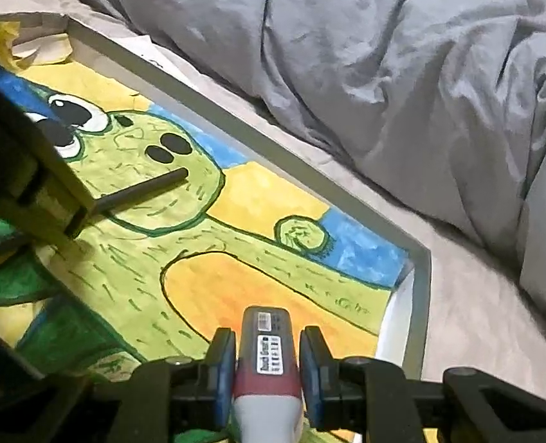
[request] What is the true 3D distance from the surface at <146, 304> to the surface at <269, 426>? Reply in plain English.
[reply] 4.0 inches
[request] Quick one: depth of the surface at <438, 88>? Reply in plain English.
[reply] Somewhere near 16.2 inches.
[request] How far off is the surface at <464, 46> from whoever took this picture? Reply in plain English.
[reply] It's roughly 15.6 inches from the lens.
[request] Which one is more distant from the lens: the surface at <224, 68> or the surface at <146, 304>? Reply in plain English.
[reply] Probably the surface at <224, 68>.
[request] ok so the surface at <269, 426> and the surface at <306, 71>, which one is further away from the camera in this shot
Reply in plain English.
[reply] The surface at <306, 71> is the farther one.
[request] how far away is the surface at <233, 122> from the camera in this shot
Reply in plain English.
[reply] 13.9 inches or so.
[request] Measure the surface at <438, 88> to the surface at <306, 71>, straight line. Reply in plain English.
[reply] I'd say 5.4 inches.
